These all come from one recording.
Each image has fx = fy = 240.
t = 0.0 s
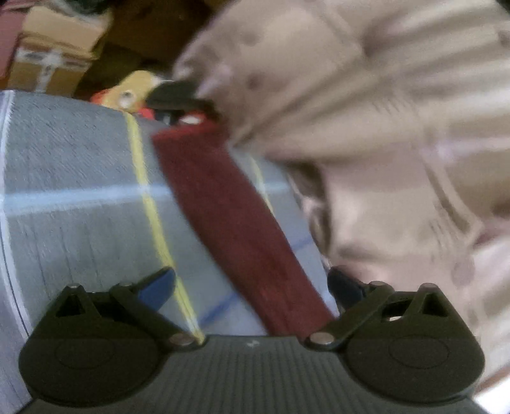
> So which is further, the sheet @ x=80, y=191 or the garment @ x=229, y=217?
The garment.
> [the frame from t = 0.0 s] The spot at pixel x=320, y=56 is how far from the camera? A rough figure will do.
475 mm.
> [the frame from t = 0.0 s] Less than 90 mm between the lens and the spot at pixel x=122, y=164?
No.
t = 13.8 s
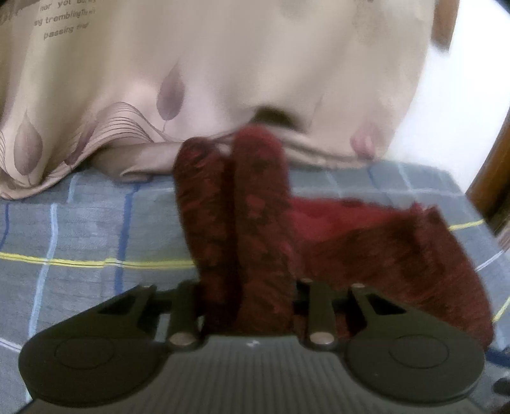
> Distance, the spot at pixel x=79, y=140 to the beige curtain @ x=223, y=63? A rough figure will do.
240 mm.
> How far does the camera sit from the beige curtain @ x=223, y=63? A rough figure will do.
259 mm.
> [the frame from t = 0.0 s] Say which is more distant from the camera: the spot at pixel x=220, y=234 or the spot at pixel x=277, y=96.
The spot at pixel x=277, y=96.
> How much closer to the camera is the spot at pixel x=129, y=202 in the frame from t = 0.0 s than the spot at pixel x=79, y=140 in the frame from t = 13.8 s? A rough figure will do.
135 mm.
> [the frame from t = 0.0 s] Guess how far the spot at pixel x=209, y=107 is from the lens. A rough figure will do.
685 mm.
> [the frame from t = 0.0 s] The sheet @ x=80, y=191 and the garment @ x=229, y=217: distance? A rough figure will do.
138 mm.
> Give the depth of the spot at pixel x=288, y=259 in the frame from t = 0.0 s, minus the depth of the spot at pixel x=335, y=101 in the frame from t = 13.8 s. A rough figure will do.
-77 mm.
